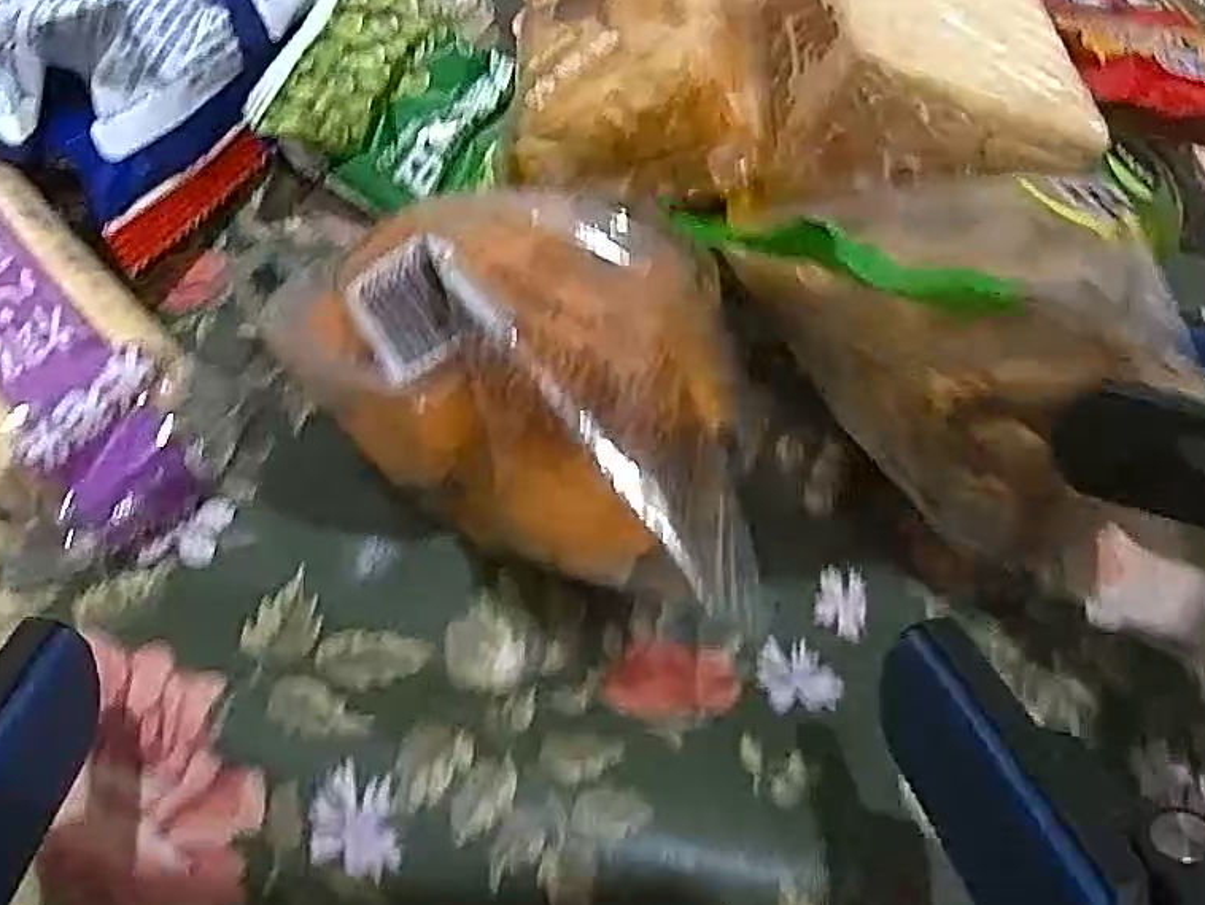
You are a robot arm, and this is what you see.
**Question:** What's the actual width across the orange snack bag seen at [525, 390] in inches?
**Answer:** 2.7 inches

